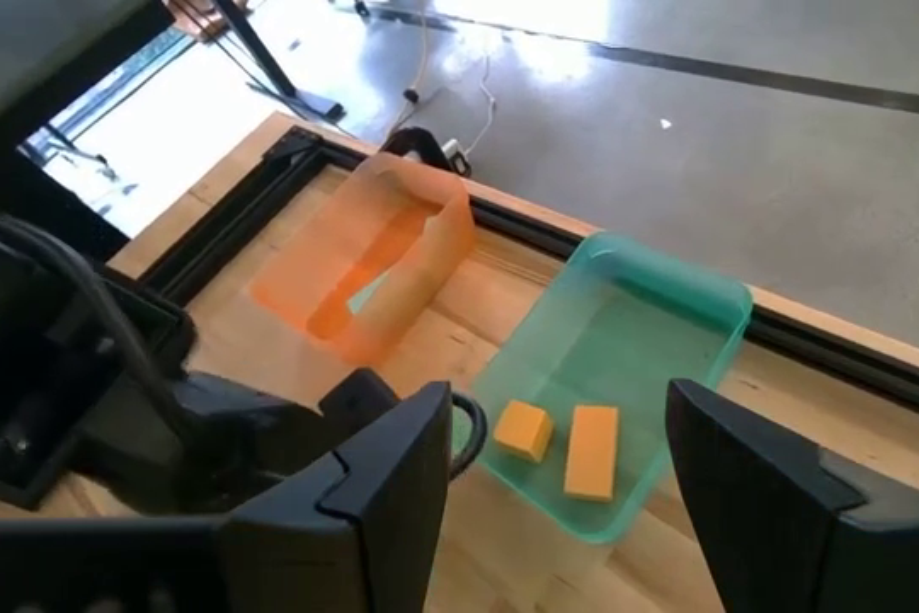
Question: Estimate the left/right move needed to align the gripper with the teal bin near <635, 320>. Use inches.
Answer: Right 3 inches.

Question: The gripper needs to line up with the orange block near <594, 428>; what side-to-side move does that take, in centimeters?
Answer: Right 5 centimeters.

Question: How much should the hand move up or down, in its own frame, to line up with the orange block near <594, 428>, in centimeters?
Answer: Down 16 centimeters.

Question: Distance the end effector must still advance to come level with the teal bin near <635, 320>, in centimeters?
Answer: 31 centimeters.

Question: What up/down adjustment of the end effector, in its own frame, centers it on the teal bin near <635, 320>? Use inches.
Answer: Down 4 inches.

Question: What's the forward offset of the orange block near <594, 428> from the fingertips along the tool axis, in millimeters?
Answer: 233 millimeters.

